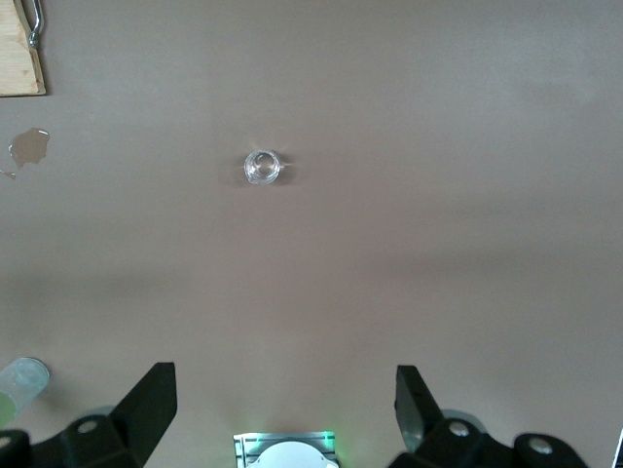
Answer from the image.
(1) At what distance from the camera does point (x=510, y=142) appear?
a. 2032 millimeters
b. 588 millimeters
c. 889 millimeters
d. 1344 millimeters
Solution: b. 588 millimeters
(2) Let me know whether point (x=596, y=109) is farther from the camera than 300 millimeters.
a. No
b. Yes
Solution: b. Yes
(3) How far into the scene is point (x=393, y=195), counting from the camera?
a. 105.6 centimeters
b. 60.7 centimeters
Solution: b. 60.7 centimeters
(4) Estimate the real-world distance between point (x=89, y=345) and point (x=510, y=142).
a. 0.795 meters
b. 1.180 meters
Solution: a. 0.795 meters
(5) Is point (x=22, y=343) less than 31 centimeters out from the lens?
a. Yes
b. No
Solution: b. No
